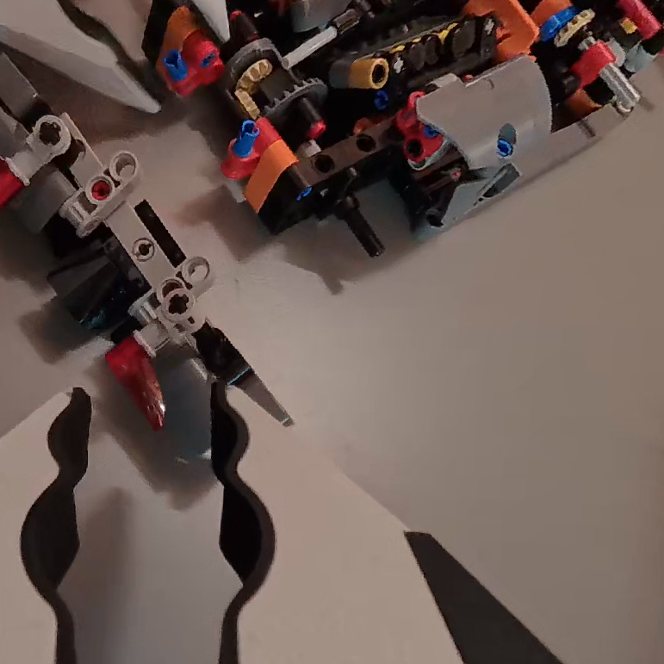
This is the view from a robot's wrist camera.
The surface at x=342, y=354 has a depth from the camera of 220 mm.
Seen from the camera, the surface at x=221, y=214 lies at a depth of 221 mm.
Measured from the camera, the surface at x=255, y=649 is 72 mm away.
